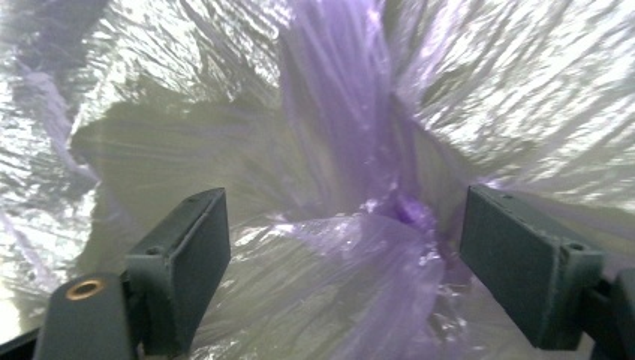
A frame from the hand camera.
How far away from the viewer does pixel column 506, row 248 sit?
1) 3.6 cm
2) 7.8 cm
2
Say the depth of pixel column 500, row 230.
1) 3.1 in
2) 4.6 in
1
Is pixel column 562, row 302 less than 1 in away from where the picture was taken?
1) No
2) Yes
1
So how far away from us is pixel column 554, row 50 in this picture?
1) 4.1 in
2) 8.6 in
1
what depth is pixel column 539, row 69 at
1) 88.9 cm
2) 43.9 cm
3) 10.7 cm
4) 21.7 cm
3
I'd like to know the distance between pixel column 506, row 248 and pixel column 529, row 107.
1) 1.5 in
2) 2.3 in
2
